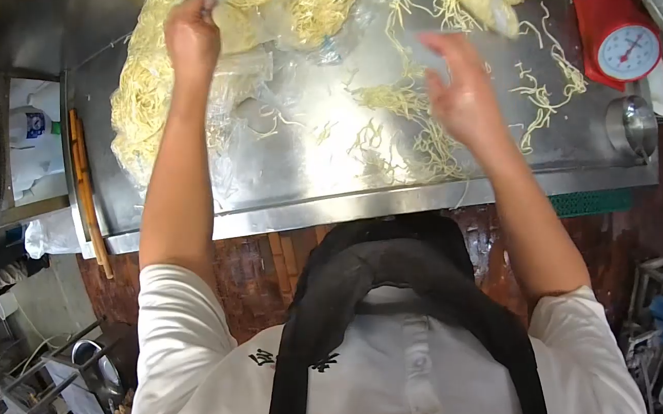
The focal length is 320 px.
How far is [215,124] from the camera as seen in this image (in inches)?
23.40

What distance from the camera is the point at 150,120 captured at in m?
0.599

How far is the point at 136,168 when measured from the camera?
2.127 feet

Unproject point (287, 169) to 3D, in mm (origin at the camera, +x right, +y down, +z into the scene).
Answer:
(-95, -80, 675)

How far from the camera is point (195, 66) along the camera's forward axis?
0.343 m

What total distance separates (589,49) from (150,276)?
102.1 centimetres

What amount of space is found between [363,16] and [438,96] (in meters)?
0.412

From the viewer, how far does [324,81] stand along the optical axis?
63.0cm

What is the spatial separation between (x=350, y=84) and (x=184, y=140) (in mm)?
389

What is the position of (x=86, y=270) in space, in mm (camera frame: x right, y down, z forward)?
(-1715, 399, 1689)

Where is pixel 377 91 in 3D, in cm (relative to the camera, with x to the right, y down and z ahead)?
(9.2, -23.9, 61.9)

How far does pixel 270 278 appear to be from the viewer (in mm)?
1586

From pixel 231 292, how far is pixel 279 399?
4.930 ft

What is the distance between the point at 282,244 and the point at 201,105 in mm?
1243

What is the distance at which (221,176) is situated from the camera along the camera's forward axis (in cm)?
61.7

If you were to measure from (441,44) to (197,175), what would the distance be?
31.9cm

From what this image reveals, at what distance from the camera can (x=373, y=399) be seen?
19.0 cm

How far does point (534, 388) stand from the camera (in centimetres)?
16.7
